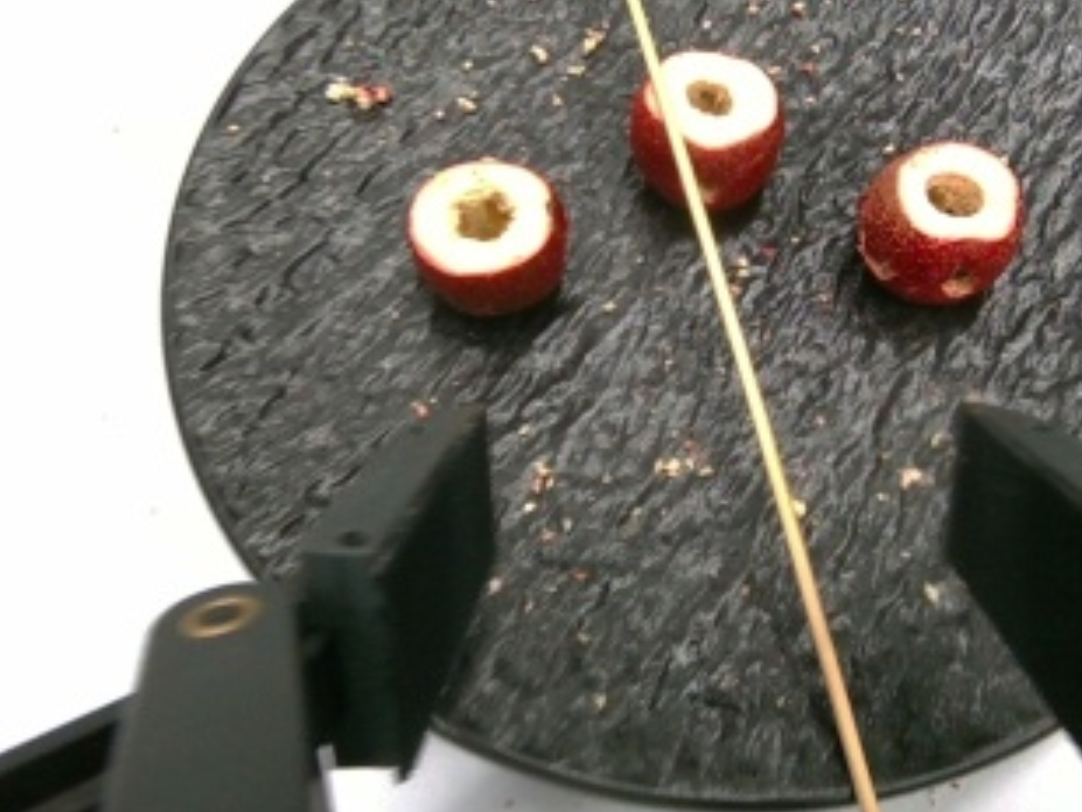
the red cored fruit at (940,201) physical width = 2.8 cm.
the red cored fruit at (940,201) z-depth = 14.7 cm.
